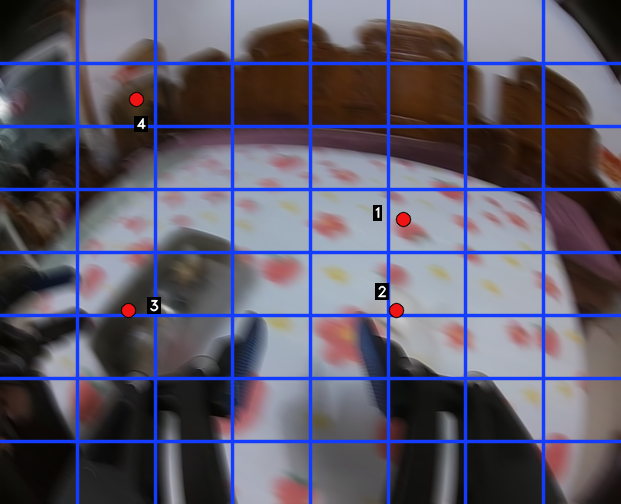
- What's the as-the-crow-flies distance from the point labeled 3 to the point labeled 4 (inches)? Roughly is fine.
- 78 in
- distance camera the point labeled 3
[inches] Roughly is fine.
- 10 in
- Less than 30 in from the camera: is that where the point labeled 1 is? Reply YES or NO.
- YES
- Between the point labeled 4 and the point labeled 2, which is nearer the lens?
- the point labeled 2
